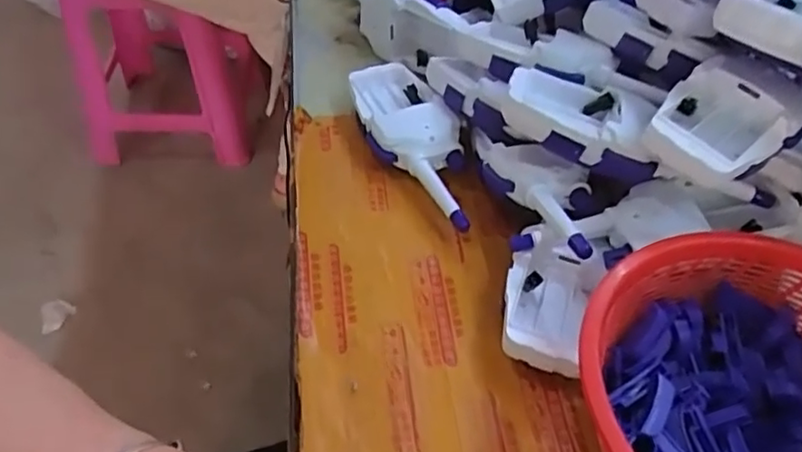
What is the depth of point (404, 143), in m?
0.449
